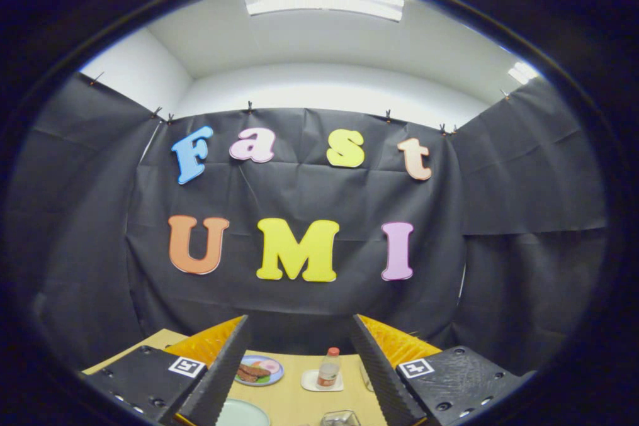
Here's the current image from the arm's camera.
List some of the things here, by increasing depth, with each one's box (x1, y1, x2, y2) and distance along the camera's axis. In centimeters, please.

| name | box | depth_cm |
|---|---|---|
| bottle with red cap | [317, 347, 341, 389] | 42.6 |
| pink foam letter | [382, 222, 414, 281] | 83.8 |
| orange foam letter | [168, 215, 229, 274] | 84.7 |
| yellow foam letter | [256, 218, 339, 282] | 85.1 |
| orange foam letter | [397, 138, 432, 181] | 87.6 |
| yellow foam letter | [327, 129, 365, 167] | 89.6 |
| pink foam letter | [229, 128, 276, 163] | 89.8 |
| blue foam letter | [171, 126, 213, 184] | 90.5 |

